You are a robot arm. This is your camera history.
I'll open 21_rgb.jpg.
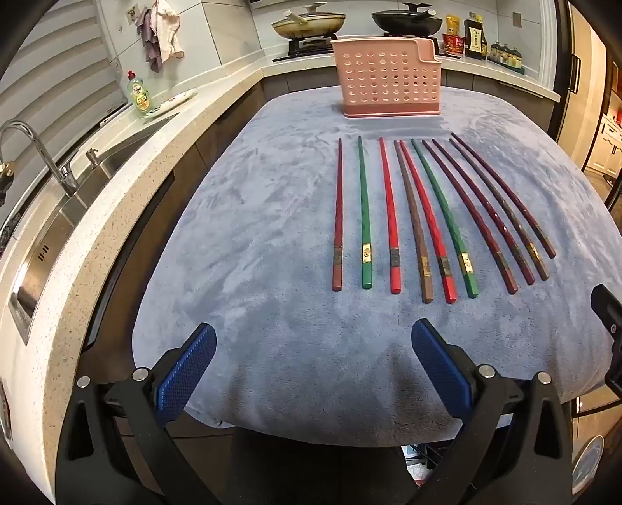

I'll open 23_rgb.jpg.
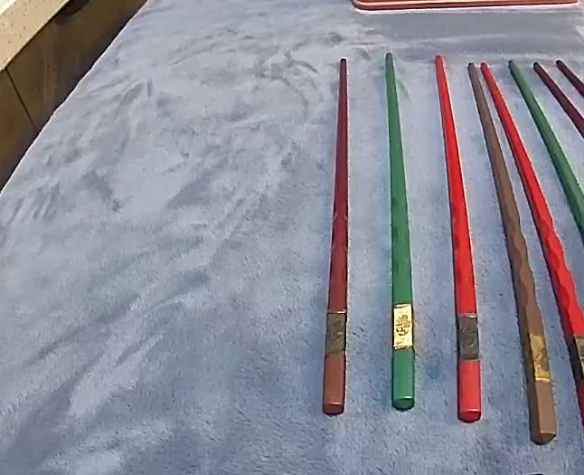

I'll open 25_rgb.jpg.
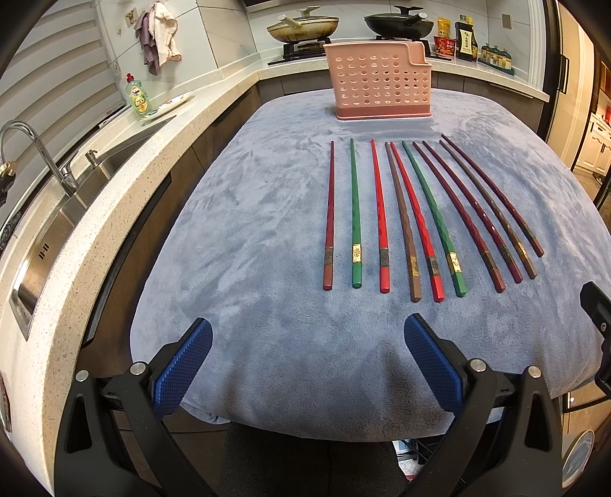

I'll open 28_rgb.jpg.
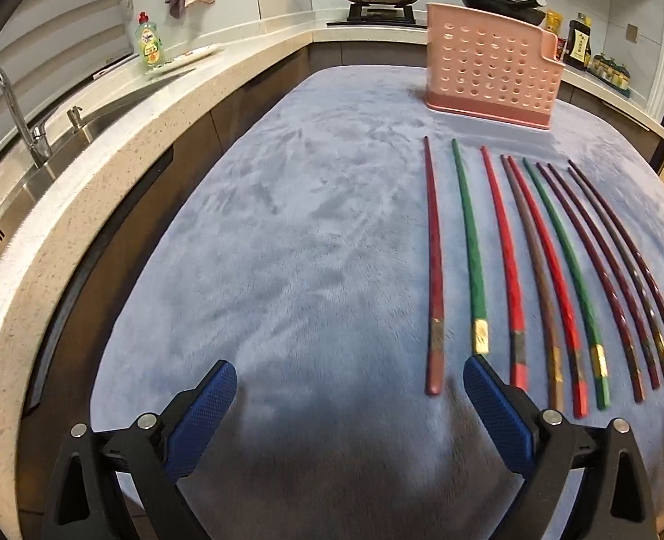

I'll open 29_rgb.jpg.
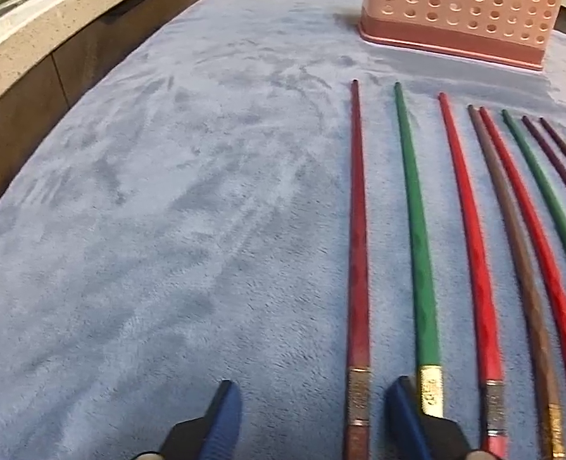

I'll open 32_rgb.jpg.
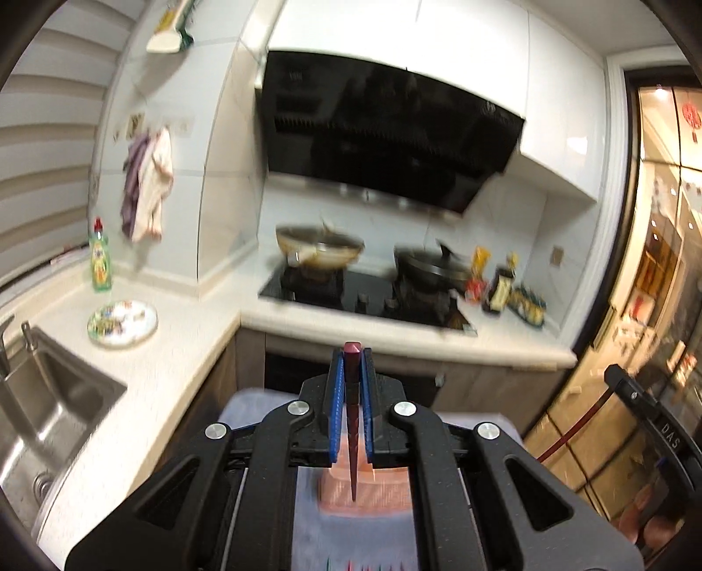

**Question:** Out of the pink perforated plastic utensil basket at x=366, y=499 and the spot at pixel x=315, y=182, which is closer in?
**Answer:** the pink perforated plastic utensil basket at x=366, y=499

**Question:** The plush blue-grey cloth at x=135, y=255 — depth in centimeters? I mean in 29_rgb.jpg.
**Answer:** 15.9 centimetres

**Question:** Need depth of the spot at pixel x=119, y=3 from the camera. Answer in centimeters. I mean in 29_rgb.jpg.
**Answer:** 38.1 centimetres

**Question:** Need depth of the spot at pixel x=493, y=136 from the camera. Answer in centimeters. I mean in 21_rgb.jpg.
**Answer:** 28.1 centimetres

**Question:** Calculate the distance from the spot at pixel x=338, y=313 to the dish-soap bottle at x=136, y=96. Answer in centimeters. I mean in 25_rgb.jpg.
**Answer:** 104.9 centimetres

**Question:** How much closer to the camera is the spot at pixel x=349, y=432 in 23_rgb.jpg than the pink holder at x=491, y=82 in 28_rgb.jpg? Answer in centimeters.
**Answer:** 7.9 centimetres

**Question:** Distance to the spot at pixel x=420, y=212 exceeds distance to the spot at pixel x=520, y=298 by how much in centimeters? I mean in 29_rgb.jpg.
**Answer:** 2.9 centimetres

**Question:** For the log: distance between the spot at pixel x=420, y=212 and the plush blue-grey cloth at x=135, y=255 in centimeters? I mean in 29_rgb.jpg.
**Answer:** 12.6 centimetres

